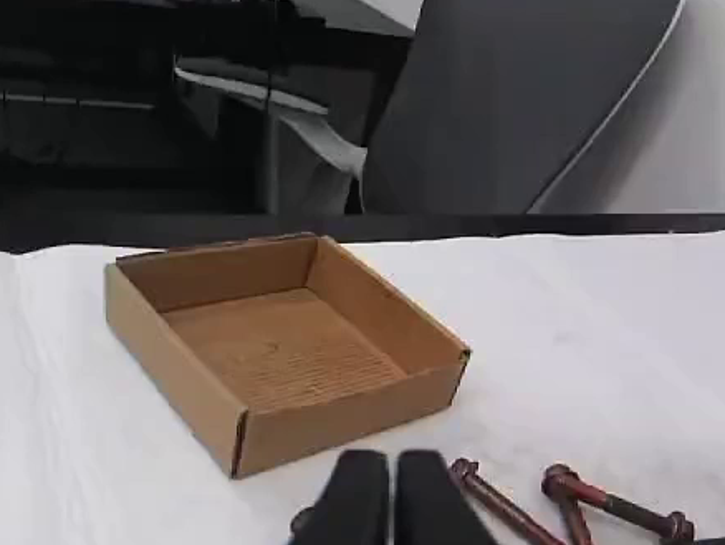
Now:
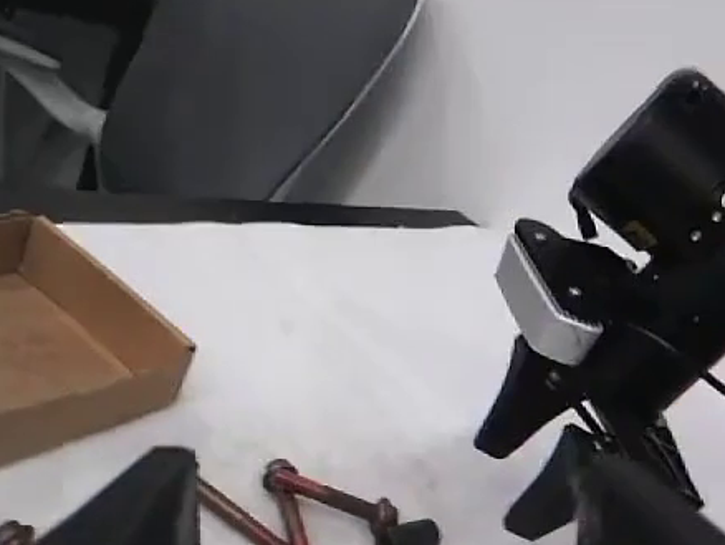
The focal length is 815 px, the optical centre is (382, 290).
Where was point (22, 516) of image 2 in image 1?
hidden
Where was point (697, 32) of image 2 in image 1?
out of view
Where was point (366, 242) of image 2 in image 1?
[633, 250]
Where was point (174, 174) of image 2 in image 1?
[432, 201]
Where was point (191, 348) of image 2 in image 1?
[465, 352]
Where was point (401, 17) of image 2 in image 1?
[663, 20]
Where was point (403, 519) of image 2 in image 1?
[700, 535]
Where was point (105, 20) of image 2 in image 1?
[365, 64]
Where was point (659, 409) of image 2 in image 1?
out of view
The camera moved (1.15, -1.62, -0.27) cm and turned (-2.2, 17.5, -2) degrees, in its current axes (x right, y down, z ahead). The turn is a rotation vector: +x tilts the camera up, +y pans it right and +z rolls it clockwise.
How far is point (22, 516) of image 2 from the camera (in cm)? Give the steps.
In image 1: hidden, so can't triangulate
Depth ≈ 36.2 cm
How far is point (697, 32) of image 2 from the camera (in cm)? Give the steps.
In image 1: out of view, so can't triangulate
Depth ≈ 82.9 cm
